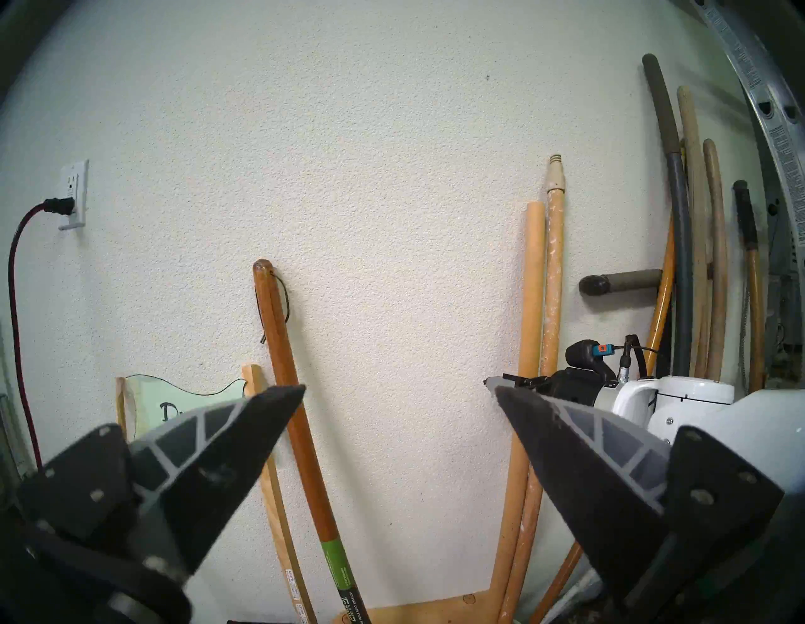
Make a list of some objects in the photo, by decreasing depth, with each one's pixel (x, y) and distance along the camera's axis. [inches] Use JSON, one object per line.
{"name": "light wooden pole", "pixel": [524, 492], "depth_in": 20.1}
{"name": "light wooden pole", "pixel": [556, 178], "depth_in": 19.4}
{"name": "brown wooden handle", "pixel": [534, 258], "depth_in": 19.3}
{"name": "dark gray tool handle", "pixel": [594, 285], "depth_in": 19.3}
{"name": "worn wooden tool handle", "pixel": [658, 321], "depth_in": 18.9}
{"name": "worn wooden tool handle", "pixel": [256, 383], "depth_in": 18.1}
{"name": "dark gray tool handle", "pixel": [669, 137], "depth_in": 17.9}
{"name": "pale green sign", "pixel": [151, 401], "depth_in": 17.7}
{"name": "brown wooden handle", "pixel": [269, 300], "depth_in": 16.8}

